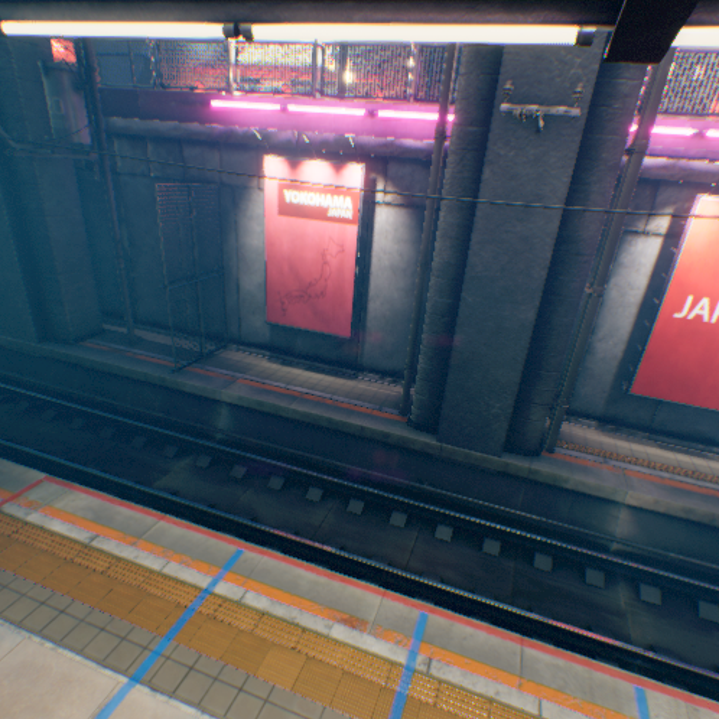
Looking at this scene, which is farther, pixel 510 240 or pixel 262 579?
pixel 510 240

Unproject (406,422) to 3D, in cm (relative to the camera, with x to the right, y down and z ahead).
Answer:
(119, 162, 1151)

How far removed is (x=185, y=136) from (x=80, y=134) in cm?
257

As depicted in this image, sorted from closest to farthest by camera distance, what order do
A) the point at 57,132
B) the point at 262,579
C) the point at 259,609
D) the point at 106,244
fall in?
1. the point at 259,609
2. the point at 262,579
3. the point at 57,132
4. the point at 106,244

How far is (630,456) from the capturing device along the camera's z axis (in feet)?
35.2

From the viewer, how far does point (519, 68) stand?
7.98 metres

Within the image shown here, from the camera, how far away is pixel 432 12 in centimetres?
299

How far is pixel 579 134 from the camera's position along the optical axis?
313 inches

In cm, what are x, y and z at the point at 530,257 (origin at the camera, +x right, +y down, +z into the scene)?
(322, -187, 881)

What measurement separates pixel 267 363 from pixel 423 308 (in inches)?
201

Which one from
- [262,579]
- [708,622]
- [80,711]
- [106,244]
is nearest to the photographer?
[80,711]

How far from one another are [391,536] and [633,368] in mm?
6818

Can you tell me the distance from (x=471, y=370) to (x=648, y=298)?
467 centimetres

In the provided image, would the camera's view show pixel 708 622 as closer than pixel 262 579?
No

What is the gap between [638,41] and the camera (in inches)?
95.8

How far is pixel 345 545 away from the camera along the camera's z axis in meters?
9.15

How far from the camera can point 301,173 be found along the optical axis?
1196 centimetres

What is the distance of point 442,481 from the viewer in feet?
35.5

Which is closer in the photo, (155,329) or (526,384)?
(526,384)

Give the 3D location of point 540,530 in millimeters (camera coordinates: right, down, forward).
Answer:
(4123, 3912, 10138)

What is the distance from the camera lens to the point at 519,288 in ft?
29.7

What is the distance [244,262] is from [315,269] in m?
2.74

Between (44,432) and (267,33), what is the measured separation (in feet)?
40.7
